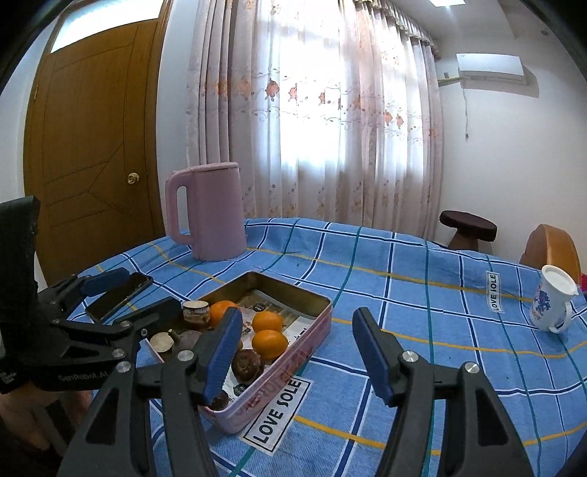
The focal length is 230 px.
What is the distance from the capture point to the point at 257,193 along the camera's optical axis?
3.744 ft

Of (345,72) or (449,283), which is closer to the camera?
(449,283)

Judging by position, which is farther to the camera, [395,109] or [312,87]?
[395,109]

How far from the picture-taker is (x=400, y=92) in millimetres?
1395

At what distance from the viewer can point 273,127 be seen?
1.032 meters

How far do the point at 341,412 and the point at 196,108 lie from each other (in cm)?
112.3

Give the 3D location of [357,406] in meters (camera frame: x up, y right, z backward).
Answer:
(-0.153, 0.061, -0.180)

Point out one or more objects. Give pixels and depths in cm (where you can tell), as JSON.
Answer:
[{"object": "pink metal tin", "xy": [294, 361], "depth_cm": 21.5}, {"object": "dark brown round fruit", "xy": [248, 365], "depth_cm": 20.4}, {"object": "black phone", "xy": [119, 290]}, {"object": "pink kettle", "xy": [207, 211], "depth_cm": 45.1}]

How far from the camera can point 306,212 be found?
53.90 inches

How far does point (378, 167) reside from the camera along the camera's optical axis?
1.499 meters

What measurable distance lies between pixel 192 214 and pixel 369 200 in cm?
137.1

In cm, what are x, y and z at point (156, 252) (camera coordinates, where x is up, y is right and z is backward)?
(0.0, -34.1, -47.5)

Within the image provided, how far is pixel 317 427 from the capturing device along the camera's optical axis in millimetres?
161

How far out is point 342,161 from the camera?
138.4 cm

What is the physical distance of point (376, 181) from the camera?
5.025 ft

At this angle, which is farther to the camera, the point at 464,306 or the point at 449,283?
the point at 449,283

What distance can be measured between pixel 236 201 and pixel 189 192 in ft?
0.357

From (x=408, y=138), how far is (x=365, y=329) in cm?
212.8
